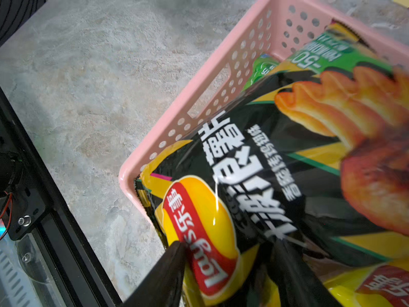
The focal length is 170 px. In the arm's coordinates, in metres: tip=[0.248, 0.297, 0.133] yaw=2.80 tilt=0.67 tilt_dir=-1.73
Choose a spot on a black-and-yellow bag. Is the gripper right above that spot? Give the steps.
Black-and-yellow bag: at (268, 173)
Where the gripper would land: (227, 249)
Offset right in the image ≈ 0.022 m
Offset up in the image ≈ 0.037 m
Image right, in the arm's axes = (cos(yaw), sin(yaw)) = (cos(2.80), sin(2.80)) = (-0.942, 0.335)
Image up, in the arm's axes = (-sin(yaw), cos(yaw)) = (-0.335, -0.942)
Move = offset right · image right + offset up · image up = 0.022 · (-0.942, 0.335) + 0.037 · (-0.335, -0.942) = (-0.033, -0.027) m
New position = tip + move = (0.248, 0.297) + (-0.033, -0.027) = (0.215, 0.270) m
Length of the move = √((-0.033)² + (-0.027)²) = 0.043 m
Lined up (within 0.02 m)? 0.043 ≥ 0.02, so no
